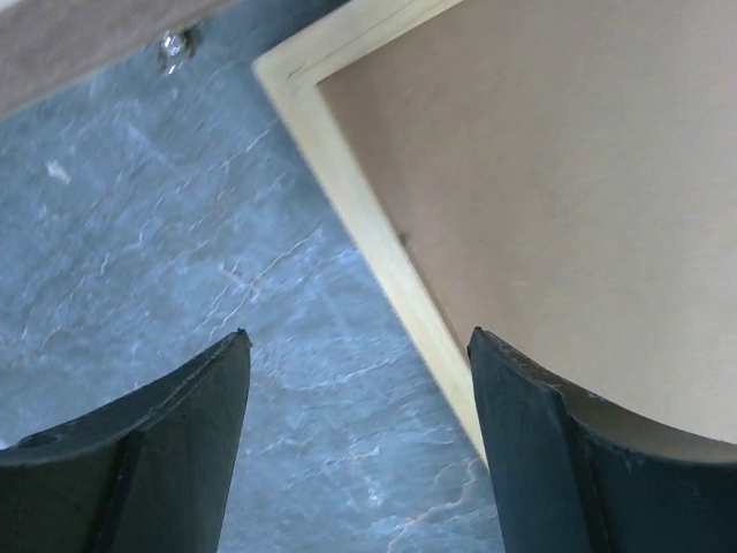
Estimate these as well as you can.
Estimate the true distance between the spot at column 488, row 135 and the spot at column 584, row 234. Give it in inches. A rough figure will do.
2 in
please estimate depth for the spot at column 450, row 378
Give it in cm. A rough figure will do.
22 cm
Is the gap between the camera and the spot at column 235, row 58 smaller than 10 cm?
no
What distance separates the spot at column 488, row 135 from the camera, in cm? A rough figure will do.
18 cm
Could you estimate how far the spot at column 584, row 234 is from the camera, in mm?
189 mm
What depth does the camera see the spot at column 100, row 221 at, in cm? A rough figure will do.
21 cm
